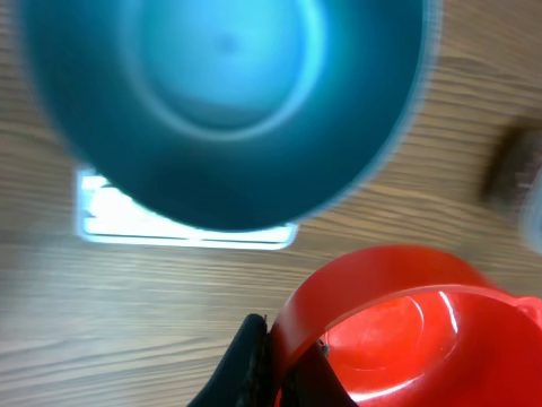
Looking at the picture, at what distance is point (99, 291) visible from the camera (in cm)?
28.0

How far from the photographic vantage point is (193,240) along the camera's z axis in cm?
27.0

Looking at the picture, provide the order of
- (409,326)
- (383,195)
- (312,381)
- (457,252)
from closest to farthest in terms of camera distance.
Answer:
(312,381) → (409,326) → (383,195) → (457,252)

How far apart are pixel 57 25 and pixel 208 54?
3.04 inches

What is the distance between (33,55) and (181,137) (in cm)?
9.0

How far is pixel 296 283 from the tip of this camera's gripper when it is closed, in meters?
0.242

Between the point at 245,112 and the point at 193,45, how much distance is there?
4.7 cm

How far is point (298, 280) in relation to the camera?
33.3 centimetres

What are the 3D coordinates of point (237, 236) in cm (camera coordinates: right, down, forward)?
(-2.5, 2.5, 27.8)

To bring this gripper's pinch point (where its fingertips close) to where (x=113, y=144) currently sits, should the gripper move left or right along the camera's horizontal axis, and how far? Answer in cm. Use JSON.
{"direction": "left", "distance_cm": 7.3}

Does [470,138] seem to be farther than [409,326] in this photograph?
Yes

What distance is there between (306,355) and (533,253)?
466 millimetres

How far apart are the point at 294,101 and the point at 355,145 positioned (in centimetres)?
5.4

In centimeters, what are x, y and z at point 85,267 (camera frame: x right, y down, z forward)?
(-13.5, 4.7, 27.0)

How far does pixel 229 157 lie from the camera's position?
0.219 m

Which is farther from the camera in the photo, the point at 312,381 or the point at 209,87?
the point at 209,87

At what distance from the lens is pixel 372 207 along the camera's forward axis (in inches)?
12.80

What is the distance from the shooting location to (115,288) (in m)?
0.284

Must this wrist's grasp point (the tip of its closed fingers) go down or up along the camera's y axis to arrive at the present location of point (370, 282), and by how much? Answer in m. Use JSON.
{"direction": "up", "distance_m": 0.018}

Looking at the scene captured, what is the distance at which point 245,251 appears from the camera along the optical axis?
0.304 metres

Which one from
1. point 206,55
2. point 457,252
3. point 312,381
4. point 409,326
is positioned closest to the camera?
point 312,381

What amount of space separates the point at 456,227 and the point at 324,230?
149 mm

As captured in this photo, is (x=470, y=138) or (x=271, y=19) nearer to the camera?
(x=271, y=19)

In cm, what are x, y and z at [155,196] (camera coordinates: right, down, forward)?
(-5.3, -0.3, 16.9)

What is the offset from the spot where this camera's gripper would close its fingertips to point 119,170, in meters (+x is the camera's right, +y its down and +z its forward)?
(-0.068, -0.048, 0.066)

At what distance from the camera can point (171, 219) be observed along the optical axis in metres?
0.164

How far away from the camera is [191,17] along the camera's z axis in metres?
0.194
